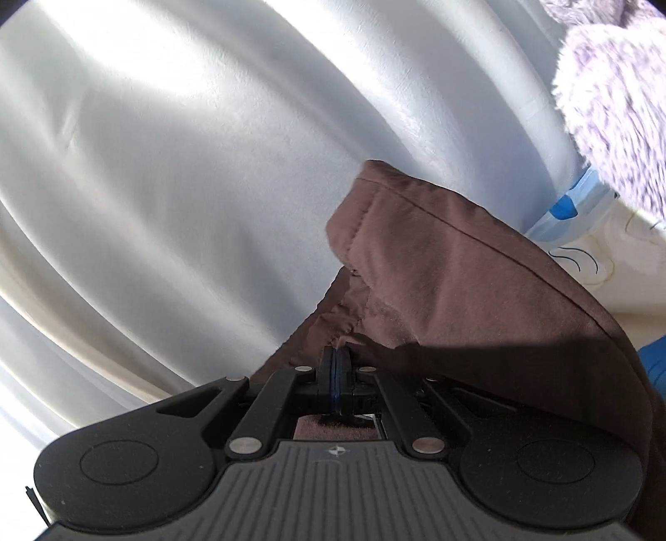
what is distance between the spot at (269, 282) and the spot at (423, 36)
Report lengths in centimetres.
28.1
Who's closer to the camera, the spot at (413, 51) or the spot at (256, 420)?
spot at (256, 420)
Along the viewing direction, how far away is the spot at (269, 282) (centimetres)?
32.2
How far from the camera would you say the spot at (336, 376) is (centimetres)?
10.6
